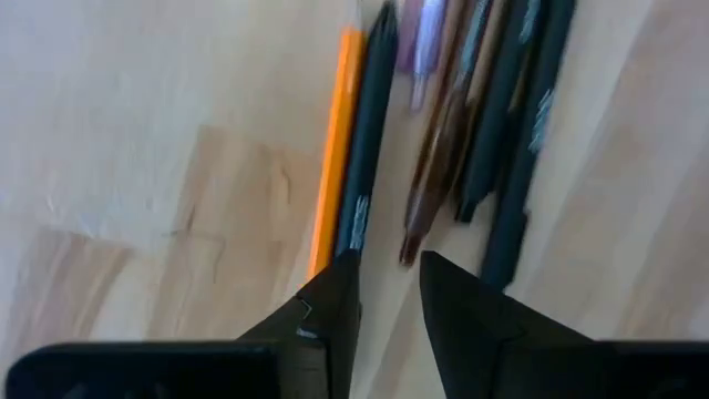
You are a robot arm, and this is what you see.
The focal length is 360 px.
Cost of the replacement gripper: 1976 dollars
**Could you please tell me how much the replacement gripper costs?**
The replacement gripper costs 1976 dollars.

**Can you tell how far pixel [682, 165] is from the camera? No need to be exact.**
14 cm.

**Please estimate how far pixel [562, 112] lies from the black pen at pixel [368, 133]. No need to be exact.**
8 cm.

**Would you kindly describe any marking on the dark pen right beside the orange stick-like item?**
It has small, pale lettering near its lower end.

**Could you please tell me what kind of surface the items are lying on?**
They are lying on a light-coloured wooden surface.

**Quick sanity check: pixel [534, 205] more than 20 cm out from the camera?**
Nope.

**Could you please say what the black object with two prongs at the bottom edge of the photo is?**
A robot's or hand-held gripper

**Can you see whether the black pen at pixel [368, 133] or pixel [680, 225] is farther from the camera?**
Pixel [680, 225].

